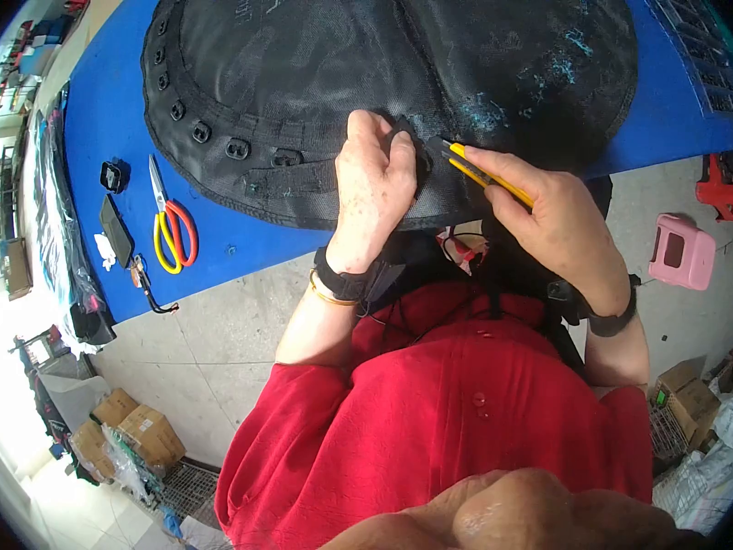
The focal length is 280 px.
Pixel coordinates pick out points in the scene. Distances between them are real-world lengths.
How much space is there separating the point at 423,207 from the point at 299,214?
0.471ft

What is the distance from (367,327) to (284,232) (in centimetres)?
20.0

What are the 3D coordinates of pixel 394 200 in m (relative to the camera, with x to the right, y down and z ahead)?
(0.024, -0.064, 0.235)

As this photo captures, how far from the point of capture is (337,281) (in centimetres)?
27.9

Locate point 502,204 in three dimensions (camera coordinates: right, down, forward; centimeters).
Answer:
(11.9, -6.1, 22.1)

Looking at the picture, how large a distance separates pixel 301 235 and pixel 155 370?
89.57 inches

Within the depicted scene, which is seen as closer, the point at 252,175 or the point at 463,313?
the point at 252,175

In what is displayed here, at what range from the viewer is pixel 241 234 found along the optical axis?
353 mm

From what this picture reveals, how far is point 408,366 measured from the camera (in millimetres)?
218

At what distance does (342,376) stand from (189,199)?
1.108 ft

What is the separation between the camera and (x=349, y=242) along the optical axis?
10.19 inches

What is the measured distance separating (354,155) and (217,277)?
0.951 ft

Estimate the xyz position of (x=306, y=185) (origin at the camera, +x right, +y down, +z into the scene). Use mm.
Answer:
(-69, -103, 309)

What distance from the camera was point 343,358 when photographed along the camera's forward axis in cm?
33.1

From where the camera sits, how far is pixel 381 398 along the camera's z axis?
20.6 centimetres

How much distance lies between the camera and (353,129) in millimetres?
234

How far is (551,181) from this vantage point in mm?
170

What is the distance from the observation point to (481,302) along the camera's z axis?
0.38 meters

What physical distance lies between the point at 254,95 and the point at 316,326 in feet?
1.01
